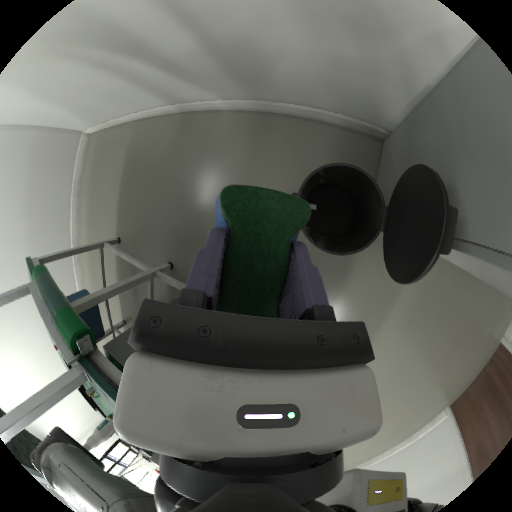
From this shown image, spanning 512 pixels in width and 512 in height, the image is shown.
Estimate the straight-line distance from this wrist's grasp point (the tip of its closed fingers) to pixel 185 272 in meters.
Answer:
1.027

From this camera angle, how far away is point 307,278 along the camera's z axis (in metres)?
0.096

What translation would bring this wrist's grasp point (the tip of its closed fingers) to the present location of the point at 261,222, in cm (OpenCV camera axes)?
(0.4, -2.0, -1.7)

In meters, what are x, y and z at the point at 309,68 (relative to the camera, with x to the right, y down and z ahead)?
(0.160, -0.561, 0.350)

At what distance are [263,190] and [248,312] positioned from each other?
81 mm

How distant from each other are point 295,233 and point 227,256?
4.3 cm

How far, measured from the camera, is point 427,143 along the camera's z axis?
26.6cm

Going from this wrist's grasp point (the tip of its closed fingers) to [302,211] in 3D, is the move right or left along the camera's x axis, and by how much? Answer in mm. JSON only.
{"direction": "right", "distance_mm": 30}

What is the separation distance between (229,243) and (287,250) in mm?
35

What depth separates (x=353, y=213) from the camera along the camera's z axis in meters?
0.714

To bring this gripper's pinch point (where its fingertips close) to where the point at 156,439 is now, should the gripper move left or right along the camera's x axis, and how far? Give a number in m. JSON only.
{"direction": "left", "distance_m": 0.026}

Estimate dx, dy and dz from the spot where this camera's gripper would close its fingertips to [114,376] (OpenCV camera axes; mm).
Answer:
(-377, 322, 200)

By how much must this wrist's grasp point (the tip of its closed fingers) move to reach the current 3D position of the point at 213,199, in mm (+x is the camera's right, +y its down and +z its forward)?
(-214, -285, 780)

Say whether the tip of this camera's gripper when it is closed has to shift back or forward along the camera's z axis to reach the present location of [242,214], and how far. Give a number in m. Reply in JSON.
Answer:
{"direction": "back", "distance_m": 0.021}

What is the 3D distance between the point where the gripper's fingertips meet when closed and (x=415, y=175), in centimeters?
37.6

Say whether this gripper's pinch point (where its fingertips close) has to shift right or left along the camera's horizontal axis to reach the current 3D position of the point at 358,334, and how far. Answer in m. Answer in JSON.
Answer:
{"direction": "right", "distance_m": 0.045}

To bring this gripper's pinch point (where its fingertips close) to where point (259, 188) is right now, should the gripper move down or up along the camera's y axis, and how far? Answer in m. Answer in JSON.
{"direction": "up", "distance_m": 0.041}

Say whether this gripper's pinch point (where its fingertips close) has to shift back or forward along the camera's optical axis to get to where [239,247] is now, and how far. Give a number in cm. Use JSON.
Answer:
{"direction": "back", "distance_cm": 1.8}

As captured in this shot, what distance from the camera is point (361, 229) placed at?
1.907 ft

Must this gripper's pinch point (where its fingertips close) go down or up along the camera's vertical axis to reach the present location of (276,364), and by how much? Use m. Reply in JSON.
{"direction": "down", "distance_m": 0.036}
